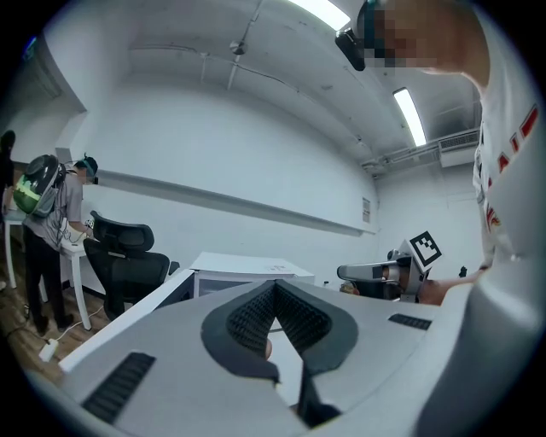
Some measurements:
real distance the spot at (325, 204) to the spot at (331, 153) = 41.0 inches.
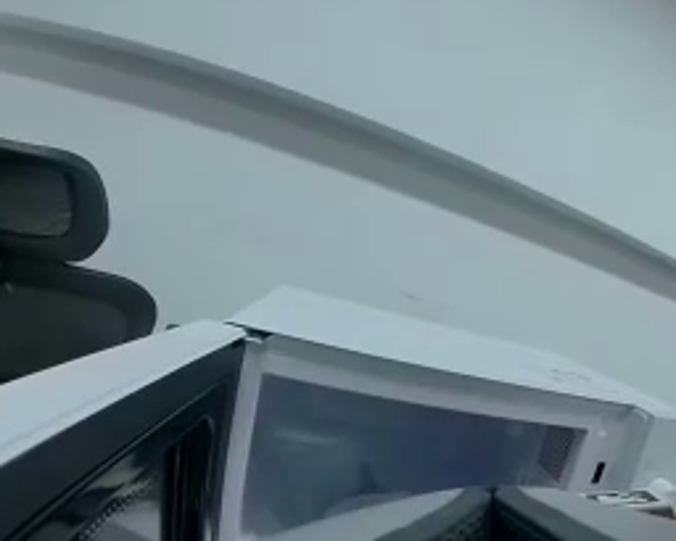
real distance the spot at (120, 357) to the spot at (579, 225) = 65.9 inches.
